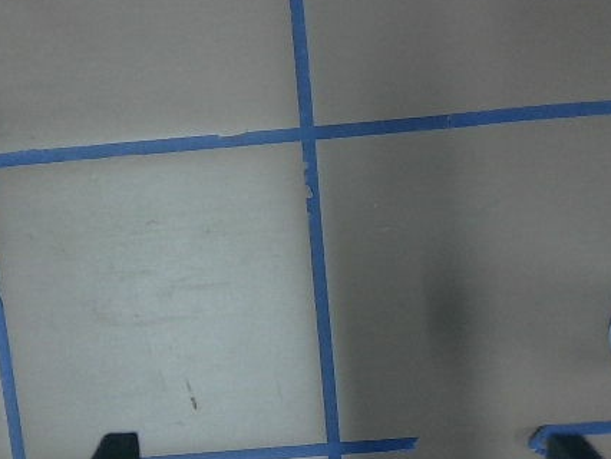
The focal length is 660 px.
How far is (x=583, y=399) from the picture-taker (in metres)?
0.512

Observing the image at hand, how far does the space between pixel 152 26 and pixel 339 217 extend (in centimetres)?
19.1

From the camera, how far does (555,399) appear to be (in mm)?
512

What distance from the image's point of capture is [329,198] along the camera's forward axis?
0.486m

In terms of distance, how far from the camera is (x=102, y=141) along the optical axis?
478 millimetres

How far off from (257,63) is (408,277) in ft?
0.628

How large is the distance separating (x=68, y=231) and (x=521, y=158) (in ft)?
1.103

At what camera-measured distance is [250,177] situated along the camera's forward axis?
0.483 metres

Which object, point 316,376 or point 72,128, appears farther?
point 316,376

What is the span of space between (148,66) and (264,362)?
0.235 m

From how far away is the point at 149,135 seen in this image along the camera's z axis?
0.478 meters

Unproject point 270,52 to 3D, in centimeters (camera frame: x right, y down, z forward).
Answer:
(-2.5, -12.6, 46.8)

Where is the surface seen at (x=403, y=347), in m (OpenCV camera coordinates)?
(0.074, 0.089, 0.505)

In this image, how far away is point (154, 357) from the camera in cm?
50.5

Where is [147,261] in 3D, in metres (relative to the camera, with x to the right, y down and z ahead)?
(-0.118, 0.024, 0.493)

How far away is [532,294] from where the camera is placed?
0.499m

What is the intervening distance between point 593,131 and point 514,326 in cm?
15.3

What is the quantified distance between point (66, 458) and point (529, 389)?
36.0 cm

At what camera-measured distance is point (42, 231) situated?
488 millimetres

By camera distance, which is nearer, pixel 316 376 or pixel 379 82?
pixel 379 82
